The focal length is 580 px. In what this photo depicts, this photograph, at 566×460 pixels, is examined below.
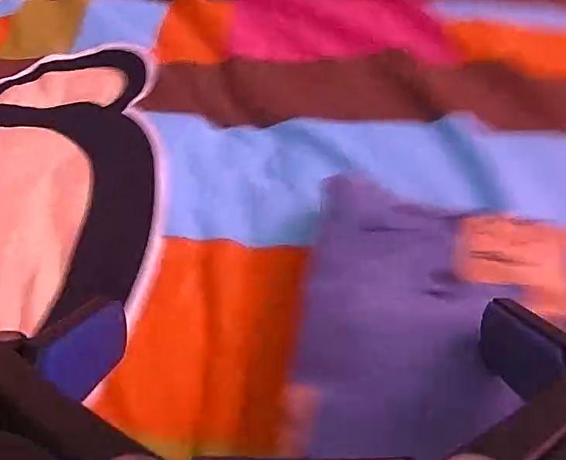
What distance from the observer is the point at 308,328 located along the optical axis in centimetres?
18.5

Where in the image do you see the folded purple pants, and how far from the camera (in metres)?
(421, 285), 0.191 metres

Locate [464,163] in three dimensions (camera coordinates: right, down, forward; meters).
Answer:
(0.088, -0.031, 0.268)

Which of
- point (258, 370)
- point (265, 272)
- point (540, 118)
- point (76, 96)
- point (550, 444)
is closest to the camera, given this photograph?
point (550, 444)

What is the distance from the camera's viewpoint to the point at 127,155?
0.940ft

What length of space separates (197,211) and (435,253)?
0.11 meters

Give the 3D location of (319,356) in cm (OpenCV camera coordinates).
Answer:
(1.1, 4.0, 17.7)

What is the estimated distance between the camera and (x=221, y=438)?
18.7 centimetres

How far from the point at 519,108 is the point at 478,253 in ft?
0.45

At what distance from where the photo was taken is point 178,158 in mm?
286

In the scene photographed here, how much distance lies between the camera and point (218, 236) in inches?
9.92

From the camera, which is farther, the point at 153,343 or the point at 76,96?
the point at 76,96

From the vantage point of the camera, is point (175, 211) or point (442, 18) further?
point (442, 18)

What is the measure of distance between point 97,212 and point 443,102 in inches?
7.49

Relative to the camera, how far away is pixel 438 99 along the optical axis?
11.98 inches

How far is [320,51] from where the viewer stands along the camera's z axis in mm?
351

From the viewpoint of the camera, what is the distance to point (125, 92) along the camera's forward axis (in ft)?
1.08

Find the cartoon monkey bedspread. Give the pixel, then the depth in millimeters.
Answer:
(221, 169), 284 millimeters

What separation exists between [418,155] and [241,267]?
4.16 inches
